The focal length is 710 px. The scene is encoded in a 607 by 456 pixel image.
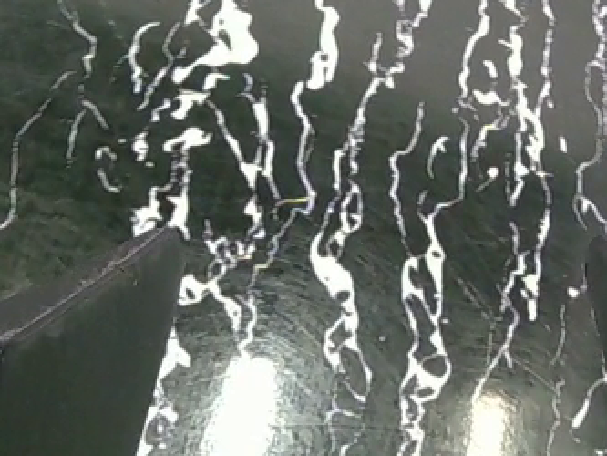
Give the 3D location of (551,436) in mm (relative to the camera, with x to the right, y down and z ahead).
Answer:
(145, 122, 411)

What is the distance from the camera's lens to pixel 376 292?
392mm

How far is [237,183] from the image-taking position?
378 millimetres

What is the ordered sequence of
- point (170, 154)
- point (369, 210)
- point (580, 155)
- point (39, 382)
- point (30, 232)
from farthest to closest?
point (580, 155), point (369, 210), point (170, 154), point (30, 232), point (39, 382)

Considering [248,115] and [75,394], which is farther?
[248,115]

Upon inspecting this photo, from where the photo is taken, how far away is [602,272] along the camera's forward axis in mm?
139

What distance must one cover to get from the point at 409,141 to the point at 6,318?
0.332m

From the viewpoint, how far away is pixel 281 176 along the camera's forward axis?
386 mm

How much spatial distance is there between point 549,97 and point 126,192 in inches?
10.61

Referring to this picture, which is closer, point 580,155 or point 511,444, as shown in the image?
point 511,444

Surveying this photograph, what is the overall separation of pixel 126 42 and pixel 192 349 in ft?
0.519

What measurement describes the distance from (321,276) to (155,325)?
24.7 cm

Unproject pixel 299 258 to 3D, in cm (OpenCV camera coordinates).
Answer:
(-0.1, 1.5, 38.2)

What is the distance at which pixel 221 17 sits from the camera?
0.388 m

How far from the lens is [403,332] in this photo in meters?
0.394

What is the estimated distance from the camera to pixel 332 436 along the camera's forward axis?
37.5 centimetres

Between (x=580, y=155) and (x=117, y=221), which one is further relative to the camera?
(x=580, y=155)

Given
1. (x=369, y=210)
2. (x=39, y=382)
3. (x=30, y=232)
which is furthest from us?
(x=369, y=210)

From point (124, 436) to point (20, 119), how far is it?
262 millimetres

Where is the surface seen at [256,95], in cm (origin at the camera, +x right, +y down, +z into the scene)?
(-2.5, -7.2, 38.8)

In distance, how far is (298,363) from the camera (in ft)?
1.230

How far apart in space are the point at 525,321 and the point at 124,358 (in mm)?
335

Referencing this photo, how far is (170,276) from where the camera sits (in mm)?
146
